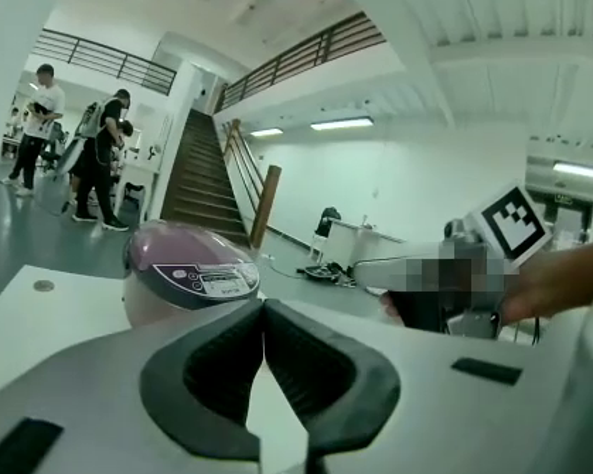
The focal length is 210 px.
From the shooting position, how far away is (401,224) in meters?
2.924

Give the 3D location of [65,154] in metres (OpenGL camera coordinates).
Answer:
(-2.235, 0.711, -1.245)

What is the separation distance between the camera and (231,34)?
4.833 metres

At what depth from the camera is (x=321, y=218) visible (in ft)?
11.387

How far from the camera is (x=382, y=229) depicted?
3.117m

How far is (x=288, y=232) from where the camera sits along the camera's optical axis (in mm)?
4538

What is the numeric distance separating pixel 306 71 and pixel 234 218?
8.418 ft

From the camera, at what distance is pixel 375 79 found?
1915mm

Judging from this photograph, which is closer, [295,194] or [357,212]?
[357,212]

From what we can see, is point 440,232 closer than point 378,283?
No

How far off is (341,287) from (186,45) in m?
7.921

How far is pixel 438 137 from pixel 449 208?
974 mm

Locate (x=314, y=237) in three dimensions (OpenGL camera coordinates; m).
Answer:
(0.301, -0.003, -3.521)

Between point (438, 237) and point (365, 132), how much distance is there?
2024 millimetres

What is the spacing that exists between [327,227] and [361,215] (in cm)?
57.9

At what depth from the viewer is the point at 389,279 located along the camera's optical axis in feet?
0.756

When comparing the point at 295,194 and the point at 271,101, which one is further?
the point at 295,194

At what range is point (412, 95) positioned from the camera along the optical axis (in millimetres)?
2293

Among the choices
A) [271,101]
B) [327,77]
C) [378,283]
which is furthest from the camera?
[271,101]

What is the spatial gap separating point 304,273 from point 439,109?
2866 mm

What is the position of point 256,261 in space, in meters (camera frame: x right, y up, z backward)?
(-0.483, -0.306, -2.632)

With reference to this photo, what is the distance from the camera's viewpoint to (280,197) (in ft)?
15.714

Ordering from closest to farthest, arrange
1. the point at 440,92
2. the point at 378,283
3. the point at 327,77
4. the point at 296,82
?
1. the point at 378,283
2. the point at 440,92
3. the point at 327,77
4. the point at 296,82
